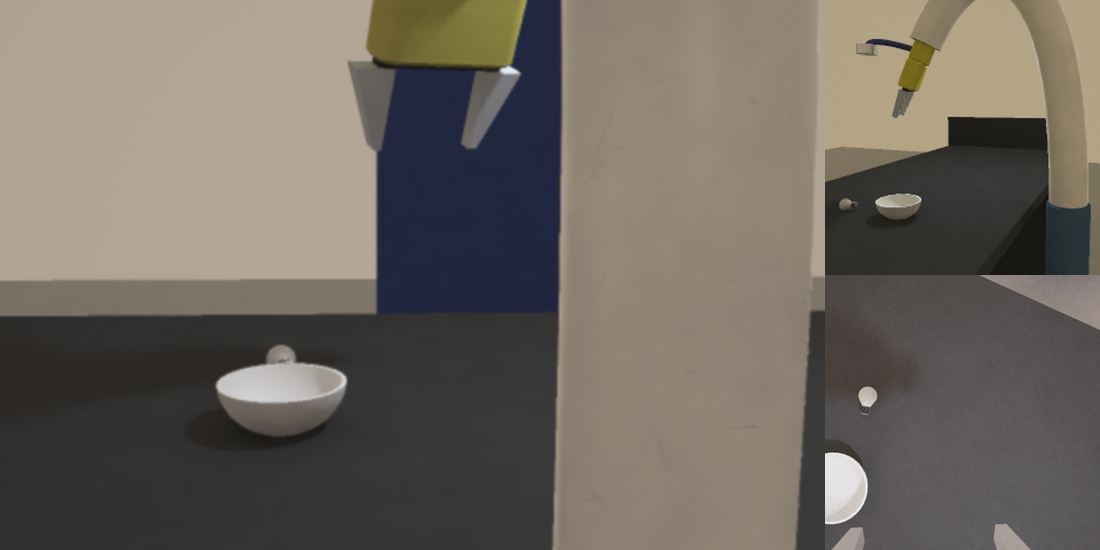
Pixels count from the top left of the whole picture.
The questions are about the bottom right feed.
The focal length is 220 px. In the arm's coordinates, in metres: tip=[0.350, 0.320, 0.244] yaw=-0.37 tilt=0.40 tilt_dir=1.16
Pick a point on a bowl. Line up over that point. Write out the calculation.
Bowl: pixel (832, 488)
Spot straight below the gripper: (926, 467)
Gap right in the picture ≈ -0.136 m
Gap up in the picture ≈ -0.027 m
Picture right, in the arm's axes = (cos(yaw), sin(yaw)) = (cos(-0.37), sin(-0.37)) = (0.932, -0.362)
Picture up, in the arm's axes = (-sin(yaw), cos(yaw)) = (0.362, 0.932)
Move = gap right × picture right + gap up × picture up = -0.136 × (0.932, -0.362) + (-0.027) × (0.362, 0.932) = (-0.137, 0.024) m
New position = tip + move = (0.350, 0.320) + (-0.137, 0.024) = (0.213, 0.344) m
Distance to move = √((-0.137)² + 0.024²) = 0.139 m
Lined up already (within 0.02 m)? 0.139 ≥ 0.02, so no
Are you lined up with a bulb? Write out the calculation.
Bulb: pixel (867, 398)
Spot straight below the gripper: (926, 467)
Gap right in the picture ≈ -0.081 m
Gap up in the picture ≈ 0.101 m
Picture right, in the arm's axes = (cos(yaw), sin(yaw)) = (cos(-0.37), sin(-0.37)) = (0.932, -0.362)
Picture up, in the arm's axes = (-sin(yaw), cos(yaw)) = (0.362, 0.932)
Move = gap right × picture right + gap up × picture up = -0.081 × (0.932, -0.362) + 0.101 × (0.362, 0.932) = (-0.039, 0.123) m
New position = tip + move = (0.350, 0.320) + (-0.039, 0.123) = (0.311, 0.443) m
Distance to move = √((-0.039)² + 0.123²) = 0.129 m
Lined up (within 0.02 m)? 0.129 ≥ 0.02, so no
